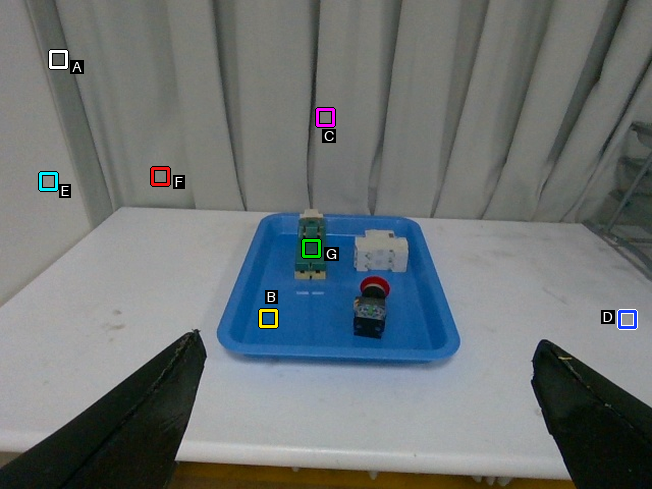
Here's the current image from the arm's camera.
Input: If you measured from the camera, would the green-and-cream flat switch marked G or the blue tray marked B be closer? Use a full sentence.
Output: Out of the green-and-cream flat switch marked G and the blue tray marked B, closest to the camera is the blue tray.
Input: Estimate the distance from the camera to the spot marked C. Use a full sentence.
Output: The depth at the spot marked C is 637 millimeters.
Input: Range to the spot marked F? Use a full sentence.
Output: The spot marked F has a depth from the camera of 725 millimeters.
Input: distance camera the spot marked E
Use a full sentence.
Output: Measured from the camera, the spot marked E is 594 millimeters away.
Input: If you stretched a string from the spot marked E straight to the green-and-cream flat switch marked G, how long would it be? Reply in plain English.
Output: Straight-line distance, the spot marked E to the green-and-cream flat switch marked G: 400 millimeters.
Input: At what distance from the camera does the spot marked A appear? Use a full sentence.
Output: The depth at the spot marked A is 597 millimeters.
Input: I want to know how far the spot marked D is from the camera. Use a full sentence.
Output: Looking through the camera, the spot marked D is about 519 millimeters away.
